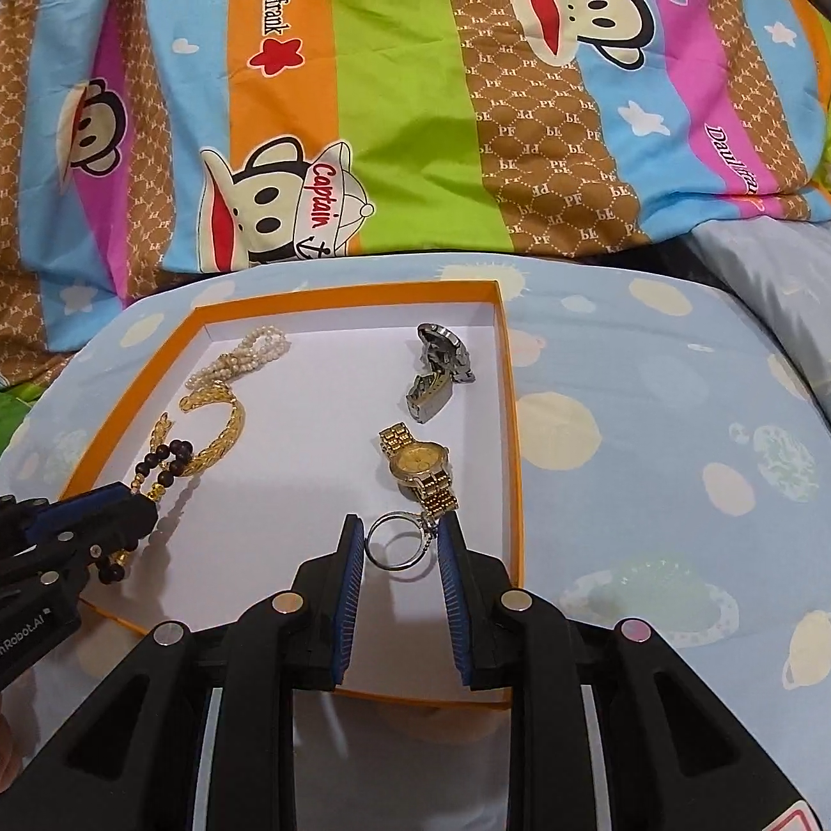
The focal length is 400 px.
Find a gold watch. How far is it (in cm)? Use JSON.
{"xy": [418, 465], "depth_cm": 15.1}
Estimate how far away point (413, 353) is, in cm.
21.9
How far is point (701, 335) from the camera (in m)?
0.201
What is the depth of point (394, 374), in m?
0.209
